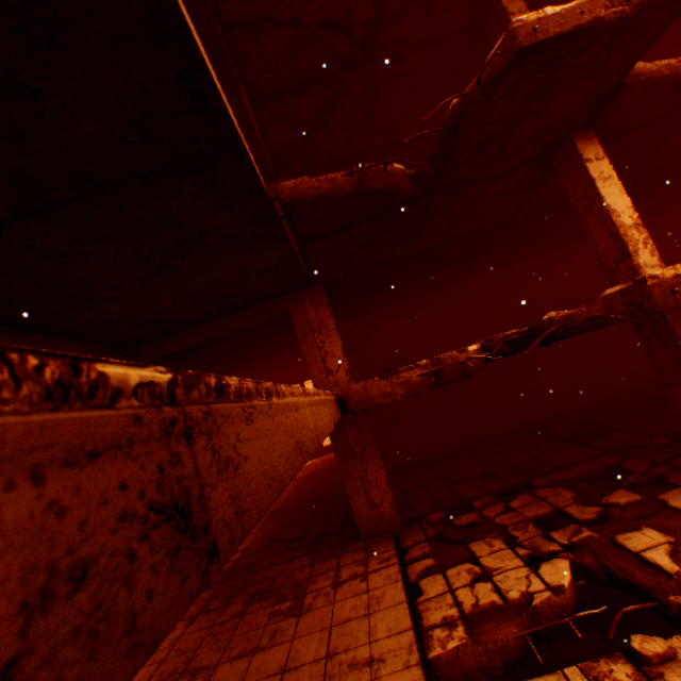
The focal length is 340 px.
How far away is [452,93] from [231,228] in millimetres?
6544

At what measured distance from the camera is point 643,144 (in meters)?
6.68

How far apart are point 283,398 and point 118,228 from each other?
3945 mm

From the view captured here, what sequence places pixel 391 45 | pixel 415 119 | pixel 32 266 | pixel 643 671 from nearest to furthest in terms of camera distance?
1. pixel 643 671
2. pixel 32 266
3. pixel 391 45
4. pixel 415 119

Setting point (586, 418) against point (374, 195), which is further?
point (586, 418)

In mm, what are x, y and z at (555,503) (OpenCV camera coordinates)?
(3794, 2876, 5996)

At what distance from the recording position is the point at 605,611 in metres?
7.14

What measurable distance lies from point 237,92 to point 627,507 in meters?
9.54

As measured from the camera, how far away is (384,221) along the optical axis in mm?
6246

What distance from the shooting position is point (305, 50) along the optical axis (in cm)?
586

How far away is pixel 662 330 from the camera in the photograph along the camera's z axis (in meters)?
5.00

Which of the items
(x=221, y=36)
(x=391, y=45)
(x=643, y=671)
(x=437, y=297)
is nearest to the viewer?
(x=643, y=671)

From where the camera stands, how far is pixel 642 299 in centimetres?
313

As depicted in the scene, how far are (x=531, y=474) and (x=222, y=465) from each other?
8704 millimetres

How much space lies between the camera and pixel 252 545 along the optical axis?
361 inches

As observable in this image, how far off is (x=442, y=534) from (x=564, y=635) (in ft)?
11.4

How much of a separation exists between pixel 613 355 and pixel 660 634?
345 inches

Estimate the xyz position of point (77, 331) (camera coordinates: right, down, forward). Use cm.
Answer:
(-494, -17, 639)

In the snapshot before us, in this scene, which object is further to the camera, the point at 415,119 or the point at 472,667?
the point at 415,119

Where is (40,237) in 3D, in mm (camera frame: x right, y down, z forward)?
(-3388, -1161, 3852)

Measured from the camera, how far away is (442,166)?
205 inches

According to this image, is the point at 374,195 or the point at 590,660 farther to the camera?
the point at 374,195

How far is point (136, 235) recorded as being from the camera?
435cm
